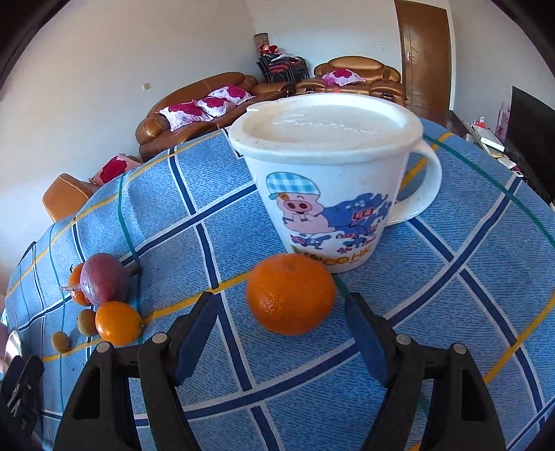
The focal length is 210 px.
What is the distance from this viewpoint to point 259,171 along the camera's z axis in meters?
0.09

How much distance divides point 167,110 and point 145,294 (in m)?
2.37

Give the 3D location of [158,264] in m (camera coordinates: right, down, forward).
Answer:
(-0.112, 0.023, 0.174)

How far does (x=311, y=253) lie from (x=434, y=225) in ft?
0.31

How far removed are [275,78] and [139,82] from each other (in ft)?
7.17

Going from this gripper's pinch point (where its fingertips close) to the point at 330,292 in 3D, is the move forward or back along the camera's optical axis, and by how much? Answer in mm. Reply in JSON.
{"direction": "back", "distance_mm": 25}

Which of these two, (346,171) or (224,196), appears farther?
(224,196)

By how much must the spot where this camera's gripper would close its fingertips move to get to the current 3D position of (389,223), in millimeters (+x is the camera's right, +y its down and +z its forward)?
(78, -47, 11)

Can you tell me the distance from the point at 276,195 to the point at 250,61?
4.08 meters

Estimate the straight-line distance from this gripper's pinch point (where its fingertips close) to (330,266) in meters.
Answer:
0.04

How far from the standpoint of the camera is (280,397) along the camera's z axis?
0.09m

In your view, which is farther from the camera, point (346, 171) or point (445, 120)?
point (445, 120)

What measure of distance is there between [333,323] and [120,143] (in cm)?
266.4

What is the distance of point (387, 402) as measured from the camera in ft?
0.13

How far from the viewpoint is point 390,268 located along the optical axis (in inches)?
5.09

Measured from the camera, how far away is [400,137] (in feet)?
0.23

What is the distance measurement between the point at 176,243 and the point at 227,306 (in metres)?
0.09

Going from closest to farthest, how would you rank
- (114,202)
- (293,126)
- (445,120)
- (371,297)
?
(293,126) < (371,297) < (114,202) < (445,120)

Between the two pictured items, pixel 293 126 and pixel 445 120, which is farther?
pixel 445 120

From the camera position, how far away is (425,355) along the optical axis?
56mm

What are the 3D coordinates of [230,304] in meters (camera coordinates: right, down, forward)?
(-0.033, 0.044, 0.137)

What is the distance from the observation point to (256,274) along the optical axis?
0.11m

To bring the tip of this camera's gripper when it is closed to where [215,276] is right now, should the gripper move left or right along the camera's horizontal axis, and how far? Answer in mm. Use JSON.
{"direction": "left", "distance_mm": 50}

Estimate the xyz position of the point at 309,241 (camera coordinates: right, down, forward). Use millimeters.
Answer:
(16, 1, 112)

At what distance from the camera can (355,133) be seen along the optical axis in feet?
0.26

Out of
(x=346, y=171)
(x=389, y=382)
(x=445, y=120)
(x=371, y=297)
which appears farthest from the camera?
(x=445, y=120)

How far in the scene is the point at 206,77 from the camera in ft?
7.42
